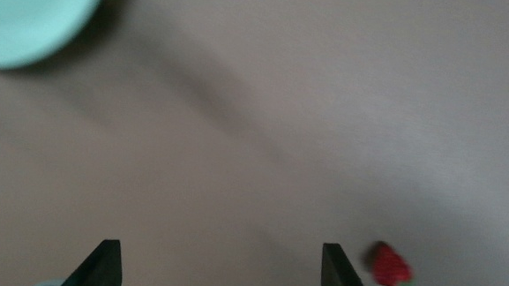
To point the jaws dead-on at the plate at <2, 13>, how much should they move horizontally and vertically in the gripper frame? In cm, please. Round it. The alignment correction needed for the plate at <2, 13> in gripper coordinates is 17 centimetres to the left and 14 centimetres up.
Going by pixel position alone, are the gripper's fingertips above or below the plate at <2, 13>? In the picture, the gripper's fingertips are below the plate at <2, 13>.
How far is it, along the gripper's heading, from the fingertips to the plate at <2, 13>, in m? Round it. It's 0.10 metres.
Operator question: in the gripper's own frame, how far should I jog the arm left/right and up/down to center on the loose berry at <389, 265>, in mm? It's 130 millimetres to the right and 57 millimetres down.
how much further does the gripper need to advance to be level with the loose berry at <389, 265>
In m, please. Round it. That'd be 0.11 metres.
